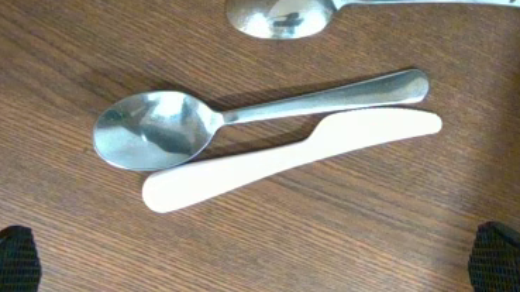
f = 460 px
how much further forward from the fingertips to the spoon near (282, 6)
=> 7.4 inches forward.
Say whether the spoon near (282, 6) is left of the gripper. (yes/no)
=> no
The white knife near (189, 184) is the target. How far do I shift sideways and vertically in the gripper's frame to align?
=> Move the gripper 1.5 inches to the left and 3.4 inches down.
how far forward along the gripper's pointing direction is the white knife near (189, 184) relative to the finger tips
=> 5.2 inches in the pointing direction.
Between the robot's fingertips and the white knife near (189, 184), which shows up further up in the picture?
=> In the picture, the white knife near (189, 184) appears further up.
